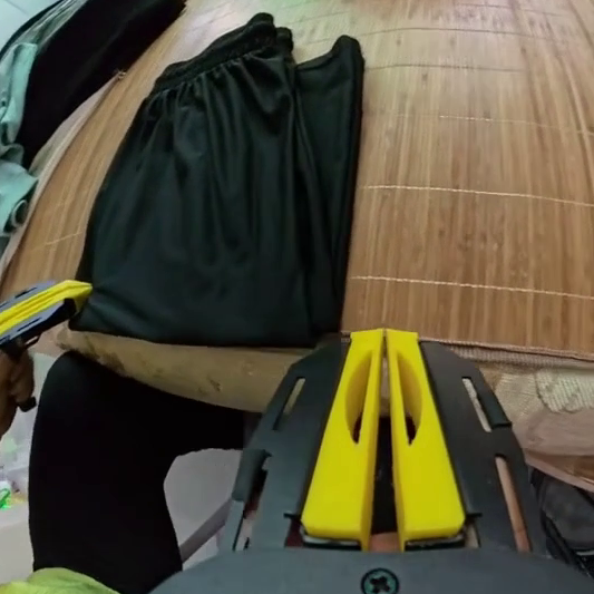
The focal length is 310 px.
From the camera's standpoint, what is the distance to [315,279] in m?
0.26

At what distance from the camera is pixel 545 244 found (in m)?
0.20

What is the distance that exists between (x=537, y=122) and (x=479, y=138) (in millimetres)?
70

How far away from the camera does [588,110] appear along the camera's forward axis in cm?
19.9

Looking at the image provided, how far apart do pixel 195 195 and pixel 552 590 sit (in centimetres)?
37.7

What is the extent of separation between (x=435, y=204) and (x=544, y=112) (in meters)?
0.17

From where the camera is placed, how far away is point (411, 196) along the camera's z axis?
26.0 cm

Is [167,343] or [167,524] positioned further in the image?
[167,524]

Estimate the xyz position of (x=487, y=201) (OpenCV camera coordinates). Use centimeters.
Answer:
(15.9, -9.0, 23.0)

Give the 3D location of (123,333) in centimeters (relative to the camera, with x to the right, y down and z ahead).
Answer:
(-22.1, 3.8, 36.8)

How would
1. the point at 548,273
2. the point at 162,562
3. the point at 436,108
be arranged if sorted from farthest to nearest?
the point at 162,562, the point at 436,108, the point at 548,273

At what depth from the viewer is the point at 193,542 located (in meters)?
0.67

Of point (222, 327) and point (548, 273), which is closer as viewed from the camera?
point (548, 273)

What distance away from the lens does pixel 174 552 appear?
46.1 cm

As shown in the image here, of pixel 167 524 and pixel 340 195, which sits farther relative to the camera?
pixel 167 524

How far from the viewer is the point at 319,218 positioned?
0.27 m

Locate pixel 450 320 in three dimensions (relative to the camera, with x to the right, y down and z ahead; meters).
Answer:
(0.120, 0.016, 0.223)

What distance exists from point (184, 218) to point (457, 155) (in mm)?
283

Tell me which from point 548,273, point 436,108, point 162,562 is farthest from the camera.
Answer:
point 162,562

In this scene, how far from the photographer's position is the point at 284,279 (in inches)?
10.53

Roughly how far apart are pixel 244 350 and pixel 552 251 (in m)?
0.29

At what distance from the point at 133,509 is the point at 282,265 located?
1.668 feet

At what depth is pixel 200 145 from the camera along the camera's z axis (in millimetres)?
347
